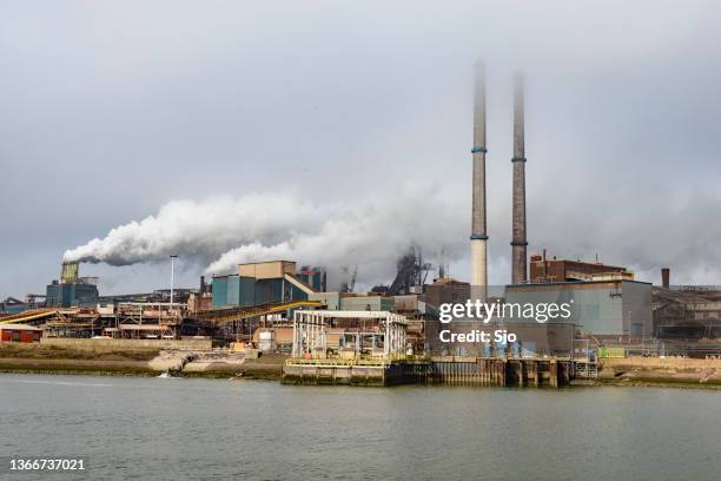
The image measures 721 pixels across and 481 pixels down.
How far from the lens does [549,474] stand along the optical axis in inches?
1767

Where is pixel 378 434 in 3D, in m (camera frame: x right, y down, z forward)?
(1.23, 13.04, 57.22)

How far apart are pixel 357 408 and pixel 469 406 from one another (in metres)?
11.1

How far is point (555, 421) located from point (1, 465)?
4071cm

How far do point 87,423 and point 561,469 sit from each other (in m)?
33.5

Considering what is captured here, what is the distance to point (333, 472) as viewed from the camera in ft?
145

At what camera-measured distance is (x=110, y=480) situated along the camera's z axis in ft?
134

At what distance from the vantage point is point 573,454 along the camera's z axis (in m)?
51.2

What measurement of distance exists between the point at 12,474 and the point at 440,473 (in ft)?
70.0

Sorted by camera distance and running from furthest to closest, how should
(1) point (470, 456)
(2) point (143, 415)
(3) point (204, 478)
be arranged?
(2) point (143, 415) → (1) point (470, 456) → (3) point (204, 478)

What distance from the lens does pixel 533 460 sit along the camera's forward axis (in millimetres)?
49094

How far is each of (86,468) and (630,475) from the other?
28366mm

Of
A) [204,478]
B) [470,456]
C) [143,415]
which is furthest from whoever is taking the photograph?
[143,415]

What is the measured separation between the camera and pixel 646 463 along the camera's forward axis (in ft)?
159

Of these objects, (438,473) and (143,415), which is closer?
(438,473)

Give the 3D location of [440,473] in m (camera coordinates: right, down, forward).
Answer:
(4.17, 12.20, 44.59)

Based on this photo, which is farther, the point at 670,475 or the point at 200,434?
the point at 200,434

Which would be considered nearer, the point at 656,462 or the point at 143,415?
the point at 656,462

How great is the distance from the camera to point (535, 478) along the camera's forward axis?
43906 mm

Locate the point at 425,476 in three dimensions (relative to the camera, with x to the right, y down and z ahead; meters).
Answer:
(3.36, 12.12, 43.66)

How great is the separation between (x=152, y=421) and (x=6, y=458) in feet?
55.9

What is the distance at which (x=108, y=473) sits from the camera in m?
42.6

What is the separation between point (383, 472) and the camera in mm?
44469
